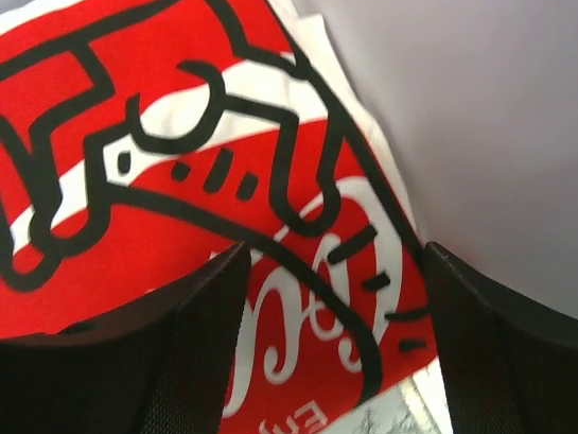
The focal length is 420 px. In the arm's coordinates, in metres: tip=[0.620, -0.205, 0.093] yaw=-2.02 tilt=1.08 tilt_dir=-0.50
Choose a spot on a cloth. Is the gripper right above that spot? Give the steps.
Cloth: at (182, 119)
Going straight down, the gripper lands at: (333, 254)
Offset right in the image ≈ -0.060 m
Offset up in the image ≈ 0.051 m
Image right, in the arm's axes = (cos(yaw), sin(yaw)) = (cos(-2.02), sin(-2.02)) = (-0.434, -0.901)
Image up, in the arm's axes = (-sin(yaw), cos(yaw)) = (0.901, -0.434)
Move = offset right × image right + offset up × image up = -0.060 × (-0.434, -0.901) + 0.051 × (0.901, -0.434) = (0.072, 0.032) m
Goal = tip + move = (0.620, -0.205) + (0.072, 0.032) = (0.692, -0.173) m
Length of the move = √(0.072² + 0.032²) = 0.079 m
Lined up (within 0.02 m)? 0.079 ≥ 0.02, so no
